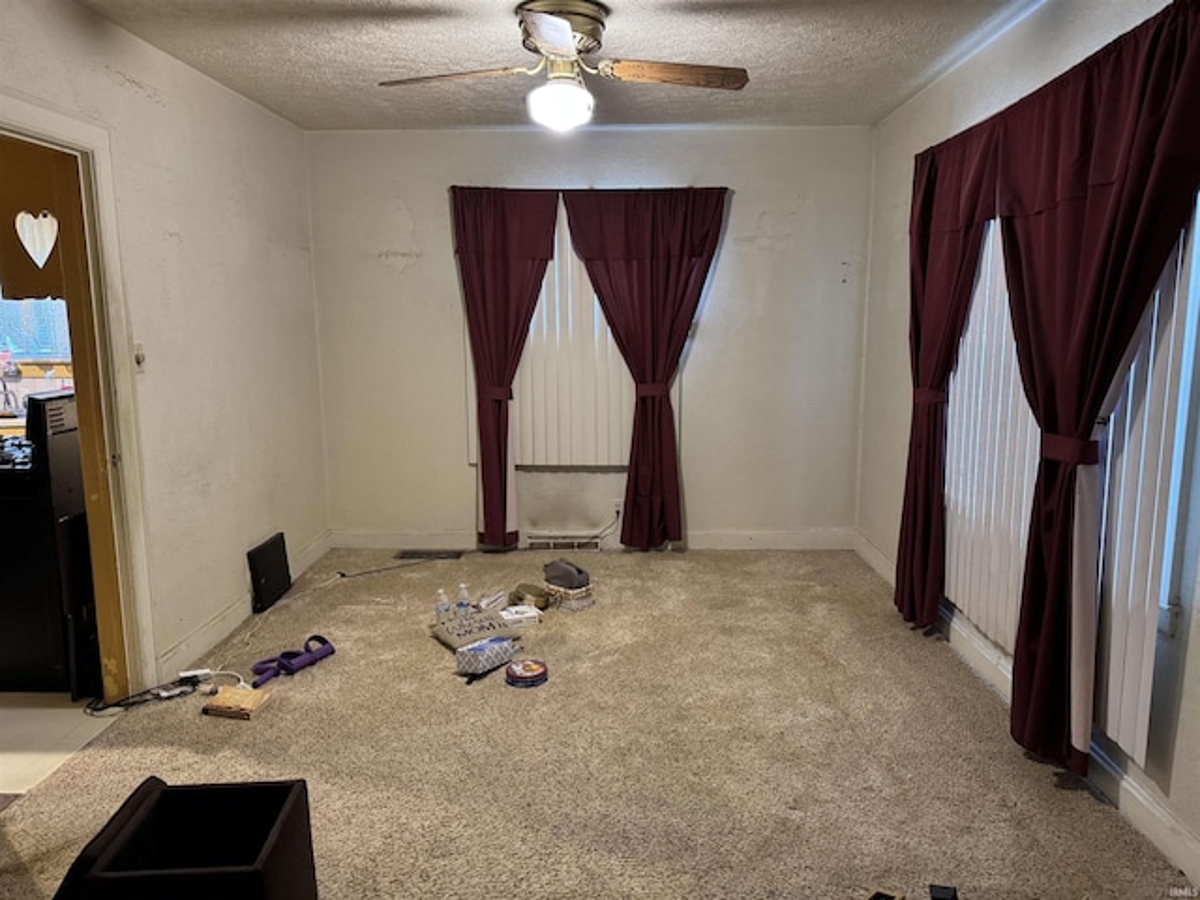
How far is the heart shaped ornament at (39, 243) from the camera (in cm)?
345.3
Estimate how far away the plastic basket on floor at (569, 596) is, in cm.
392.0
